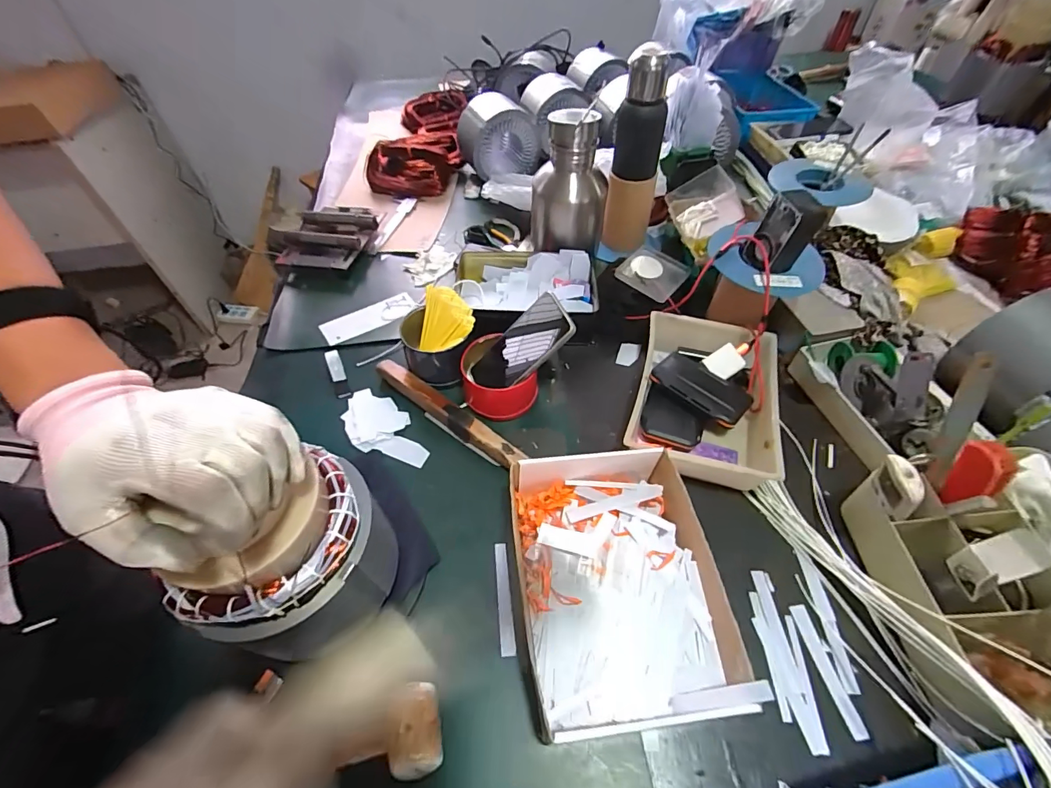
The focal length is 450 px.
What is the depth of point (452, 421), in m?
0.584
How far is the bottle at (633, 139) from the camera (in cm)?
74.2
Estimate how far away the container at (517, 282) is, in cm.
72.1
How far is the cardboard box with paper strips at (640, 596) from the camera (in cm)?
43.8
